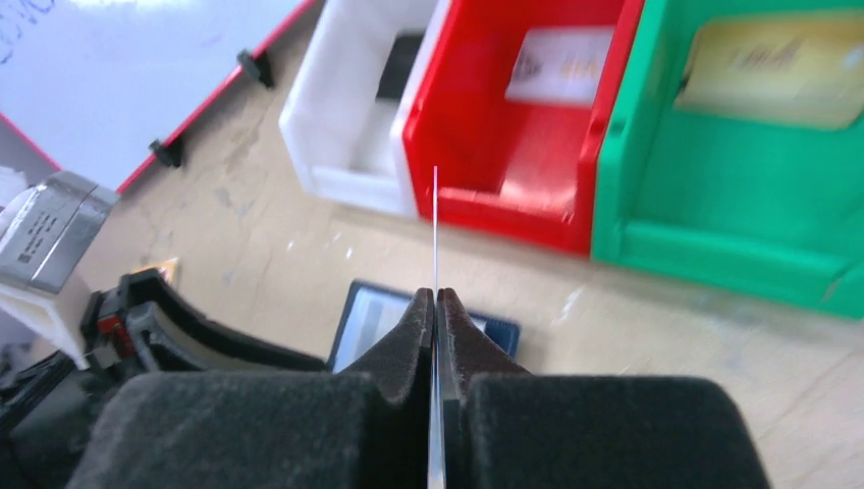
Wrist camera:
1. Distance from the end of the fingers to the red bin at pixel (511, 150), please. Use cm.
20.7 centimetres
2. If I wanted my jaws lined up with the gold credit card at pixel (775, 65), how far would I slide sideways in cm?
right by 19.3 centimetres
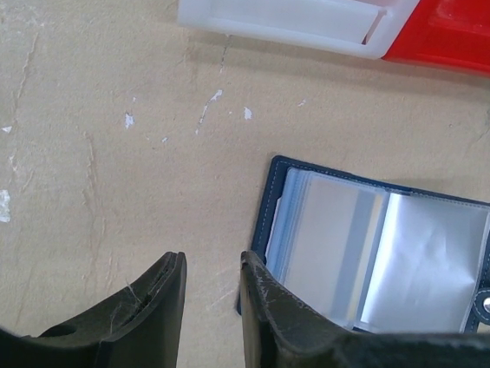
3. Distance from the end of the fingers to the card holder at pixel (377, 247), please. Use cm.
14.5 centimetres
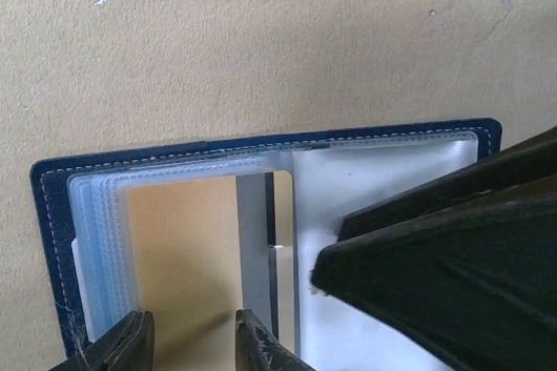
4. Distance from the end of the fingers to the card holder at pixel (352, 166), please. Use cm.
7.8 centimetres
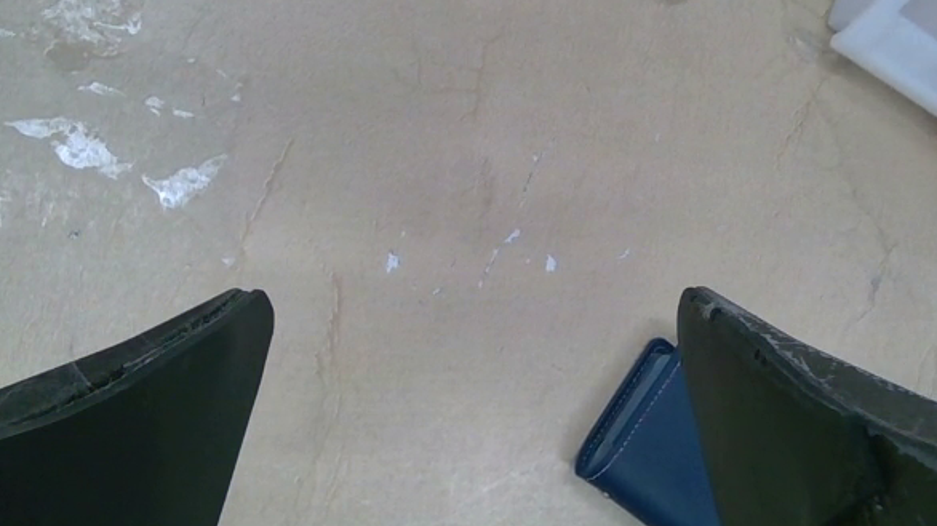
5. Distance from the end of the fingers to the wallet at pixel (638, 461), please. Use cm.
19.4 centimetres
